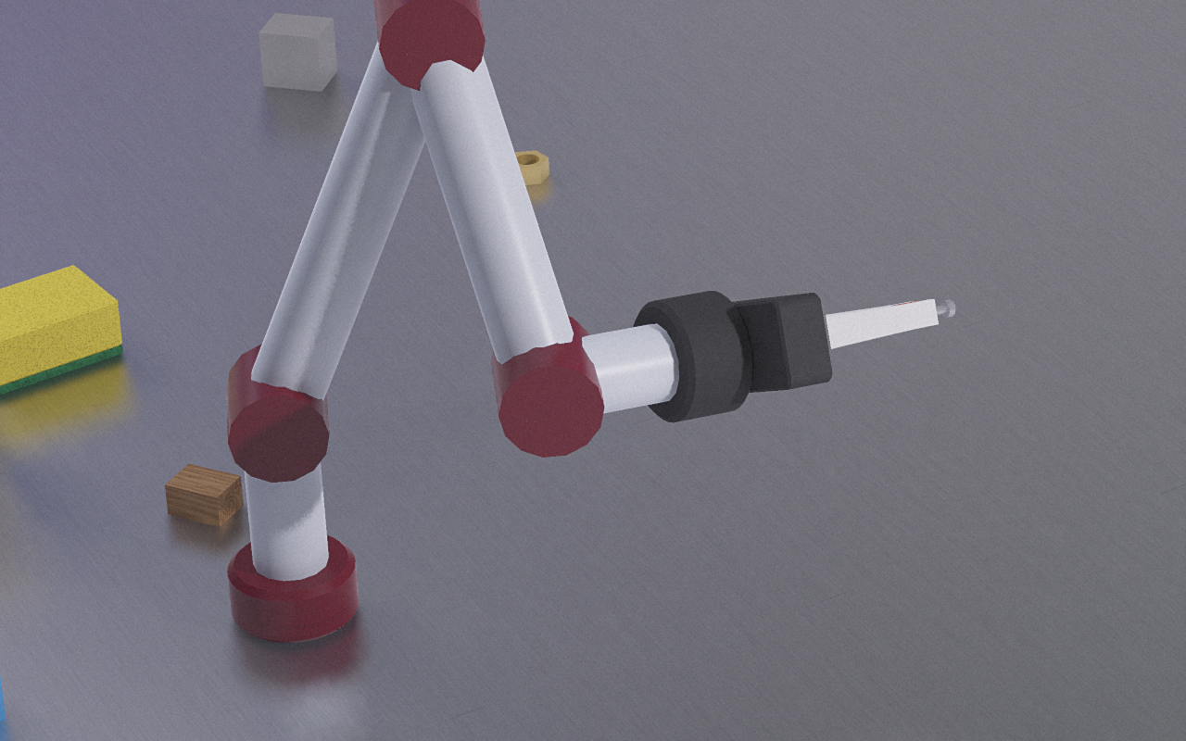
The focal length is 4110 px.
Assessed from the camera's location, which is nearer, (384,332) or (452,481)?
(452,481)

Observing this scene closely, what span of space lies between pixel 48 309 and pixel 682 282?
41.7 centimetres

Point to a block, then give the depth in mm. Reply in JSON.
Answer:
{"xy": [204, 495], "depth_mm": 2463}

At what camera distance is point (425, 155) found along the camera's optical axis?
2.892 meters

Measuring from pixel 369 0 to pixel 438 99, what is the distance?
94.9 centimetres

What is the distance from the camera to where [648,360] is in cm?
221.6

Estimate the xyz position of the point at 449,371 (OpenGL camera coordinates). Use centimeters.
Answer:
(-9.1, -0.1, -262.3)

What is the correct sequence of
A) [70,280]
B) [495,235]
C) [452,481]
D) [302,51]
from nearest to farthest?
1. [495,235]
2. [452,481]
3. [70,280]
4. [302,51]

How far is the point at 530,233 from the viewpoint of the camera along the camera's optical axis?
219.6cm

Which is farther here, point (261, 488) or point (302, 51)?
point (302, 51)

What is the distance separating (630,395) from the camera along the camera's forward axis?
7.267 feet

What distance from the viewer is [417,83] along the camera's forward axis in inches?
86.32

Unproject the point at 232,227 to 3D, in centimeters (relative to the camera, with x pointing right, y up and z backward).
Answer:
(-24.7, 9.8, -280.8)

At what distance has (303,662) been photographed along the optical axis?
233.8 centimetres

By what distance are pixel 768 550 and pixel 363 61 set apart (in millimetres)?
746

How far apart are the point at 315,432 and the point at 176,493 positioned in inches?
8.23

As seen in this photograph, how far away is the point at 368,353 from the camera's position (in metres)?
2.648

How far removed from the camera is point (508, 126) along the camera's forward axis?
2927mm
